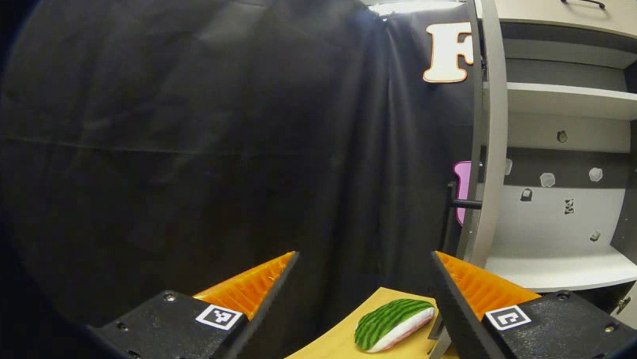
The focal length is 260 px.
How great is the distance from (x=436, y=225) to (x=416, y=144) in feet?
1.394

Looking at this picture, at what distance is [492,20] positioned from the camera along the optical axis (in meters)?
0.144

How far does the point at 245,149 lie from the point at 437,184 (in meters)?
0.835

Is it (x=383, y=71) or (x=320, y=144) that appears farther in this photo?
(x=383, y=71)

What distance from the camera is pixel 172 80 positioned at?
33.8cm

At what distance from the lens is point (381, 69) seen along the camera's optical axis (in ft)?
3.436

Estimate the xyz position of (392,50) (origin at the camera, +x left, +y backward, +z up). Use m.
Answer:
(-0.349, -1.057, 0.727)

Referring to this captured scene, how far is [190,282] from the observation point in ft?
1.360

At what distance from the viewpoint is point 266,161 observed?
0.561m

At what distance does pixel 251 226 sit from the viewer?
0.548 metres

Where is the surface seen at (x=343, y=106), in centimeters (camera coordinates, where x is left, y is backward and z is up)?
(-8.2, -82.5, 28.1)

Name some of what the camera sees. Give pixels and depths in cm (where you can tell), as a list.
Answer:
- watermelon-slice toy (393, 323): 66.7 cm
- shoe cabinet (572, 102)

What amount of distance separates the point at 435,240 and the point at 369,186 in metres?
0.416

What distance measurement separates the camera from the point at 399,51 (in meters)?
1.039

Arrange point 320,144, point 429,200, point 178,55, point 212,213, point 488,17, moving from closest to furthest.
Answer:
point 488,17 → point 178,55 → point 212,213 → point 320,144 → point 429,200

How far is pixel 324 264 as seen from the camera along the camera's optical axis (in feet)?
2.714

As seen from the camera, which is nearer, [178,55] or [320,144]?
[178,55]

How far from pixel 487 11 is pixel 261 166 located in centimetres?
51.3
